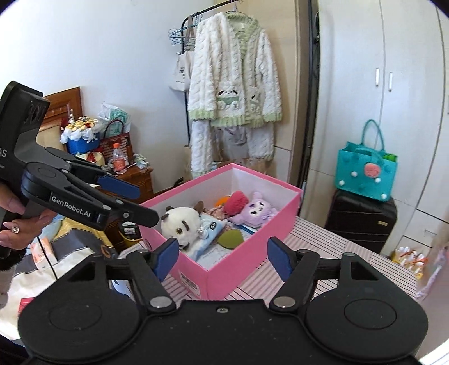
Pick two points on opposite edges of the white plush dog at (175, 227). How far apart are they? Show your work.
True span ≈ 7.6 cm
Opposite edges: (160, 227), (200, 227)
Span in pixels = 200 - 160 = 40 px
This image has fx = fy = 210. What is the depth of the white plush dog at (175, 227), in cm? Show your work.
Depth = focal length · true span / span in pixels = 210 · 7.6 / 40 = 39.9 cm
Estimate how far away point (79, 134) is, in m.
0.892
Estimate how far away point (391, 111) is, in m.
0.703
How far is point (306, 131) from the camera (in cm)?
86.5
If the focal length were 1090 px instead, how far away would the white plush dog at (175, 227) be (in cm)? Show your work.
Depth = focal length · true span / span in pixels = 1090 · 7.6 / 40 = 207.1 cm
